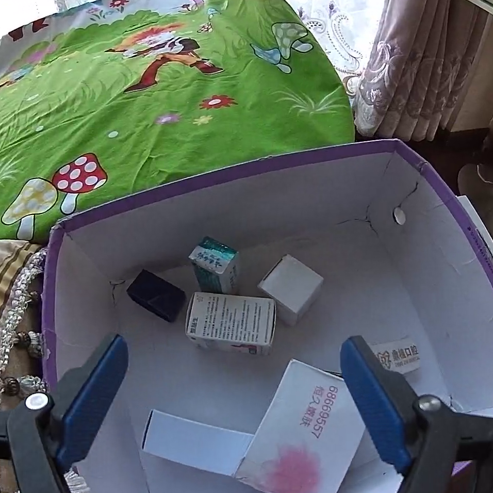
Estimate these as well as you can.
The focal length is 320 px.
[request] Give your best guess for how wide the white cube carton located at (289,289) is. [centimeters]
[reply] 4.4 cm.
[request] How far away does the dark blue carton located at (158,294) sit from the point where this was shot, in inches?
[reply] 11.1 in.
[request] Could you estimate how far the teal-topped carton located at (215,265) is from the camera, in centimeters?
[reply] 23.7 cm.
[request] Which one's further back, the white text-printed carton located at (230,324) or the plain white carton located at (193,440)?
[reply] The white text-printed carton.
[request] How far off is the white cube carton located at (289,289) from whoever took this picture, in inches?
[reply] 10.0 in.
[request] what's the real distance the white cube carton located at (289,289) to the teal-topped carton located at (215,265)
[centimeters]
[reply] 6.5 cm.
